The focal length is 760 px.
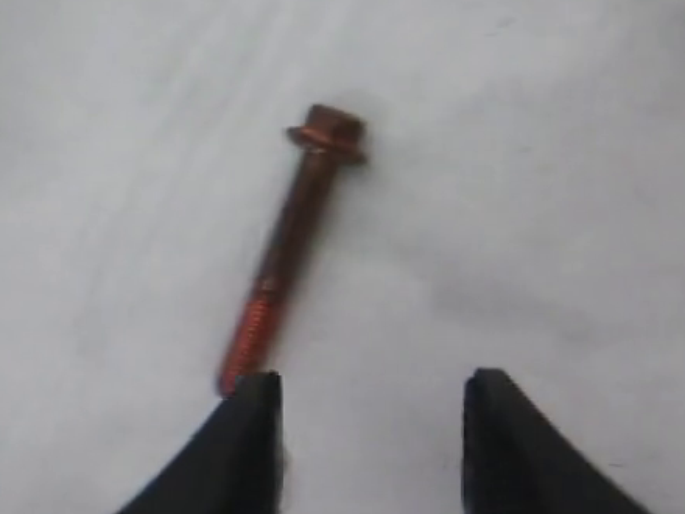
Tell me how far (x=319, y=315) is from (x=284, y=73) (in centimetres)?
6.2

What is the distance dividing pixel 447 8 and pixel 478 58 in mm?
14

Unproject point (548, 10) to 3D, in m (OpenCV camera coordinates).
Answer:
(0.050, -0.059, 0.179)

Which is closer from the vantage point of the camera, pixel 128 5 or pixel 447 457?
pixel 128 5

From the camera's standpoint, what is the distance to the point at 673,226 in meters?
0.190

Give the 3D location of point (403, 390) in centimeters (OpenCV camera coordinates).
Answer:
(1.6, 3.5, 20.3)

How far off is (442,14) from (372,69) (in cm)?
2.1

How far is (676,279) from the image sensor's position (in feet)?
0.634

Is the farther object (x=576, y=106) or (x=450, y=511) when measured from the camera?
(x=450, y=511)

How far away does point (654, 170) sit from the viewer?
18.7 centimetres

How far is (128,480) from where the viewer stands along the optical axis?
0.211 meters

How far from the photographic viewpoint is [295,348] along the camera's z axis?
201mm

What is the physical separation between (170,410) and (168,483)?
5.06 inches

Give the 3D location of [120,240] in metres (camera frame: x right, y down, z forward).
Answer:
(-0.056, -0.004, 0.197)

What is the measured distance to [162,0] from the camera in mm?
182

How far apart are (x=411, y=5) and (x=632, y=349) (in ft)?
0.341

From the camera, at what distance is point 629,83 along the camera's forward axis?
182mm

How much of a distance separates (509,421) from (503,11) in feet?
0.392

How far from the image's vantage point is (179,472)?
0.277 ft

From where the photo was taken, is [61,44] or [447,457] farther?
[447,457]

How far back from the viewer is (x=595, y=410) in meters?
0.202
